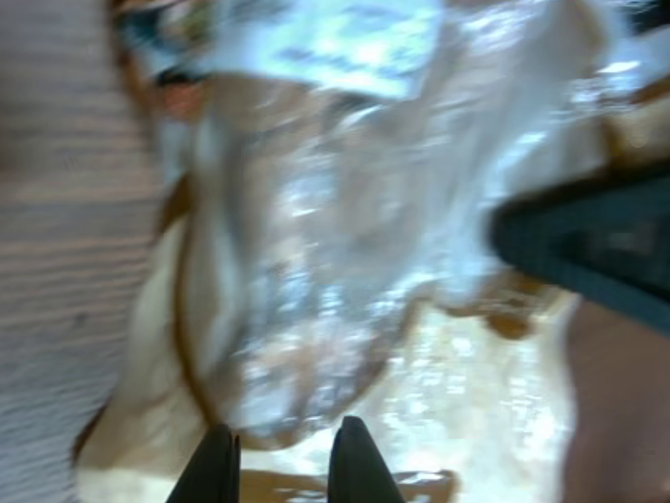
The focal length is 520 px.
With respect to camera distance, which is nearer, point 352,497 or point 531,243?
point 352,497

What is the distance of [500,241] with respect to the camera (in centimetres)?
16.0

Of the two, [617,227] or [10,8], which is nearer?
[10,8]

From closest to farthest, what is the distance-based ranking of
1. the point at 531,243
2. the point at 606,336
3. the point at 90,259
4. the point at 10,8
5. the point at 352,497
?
the point at 352,497
the point at 10,8
the point at 90,259
the point at 531,243
the point at 606,336

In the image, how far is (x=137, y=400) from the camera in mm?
150

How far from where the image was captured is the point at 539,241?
156 mm

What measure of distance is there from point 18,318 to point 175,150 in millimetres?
63

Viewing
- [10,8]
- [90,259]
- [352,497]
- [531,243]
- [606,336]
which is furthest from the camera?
[606,336]

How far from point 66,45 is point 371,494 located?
0.398 feet

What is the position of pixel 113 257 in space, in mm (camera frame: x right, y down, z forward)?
(-62, 2, 140)

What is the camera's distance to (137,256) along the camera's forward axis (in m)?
0.14

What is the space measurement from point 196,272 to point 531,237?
0.315 feet

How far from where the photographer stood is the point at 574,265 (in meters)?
0.16

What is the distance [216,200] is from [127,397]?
6.6cm

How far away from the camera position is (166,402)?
0.15 m

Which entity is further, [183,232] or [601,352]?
[601,352]

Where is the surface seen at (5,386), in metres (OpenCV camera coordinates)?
(-0.091, 0.038, 0.133)

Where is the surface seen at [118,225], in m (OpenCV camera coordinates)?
(-0.060, -0.007, 0.139)

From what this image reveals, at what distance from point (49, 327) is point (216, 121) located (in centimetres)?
7.4

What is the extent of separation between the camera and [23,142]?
0.397 feet

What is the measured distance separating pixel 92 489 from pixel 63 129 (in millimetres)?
107

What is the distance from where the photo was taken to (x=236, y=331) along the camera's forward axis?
0.505 feet

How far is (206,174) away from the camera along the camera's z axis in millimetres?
141
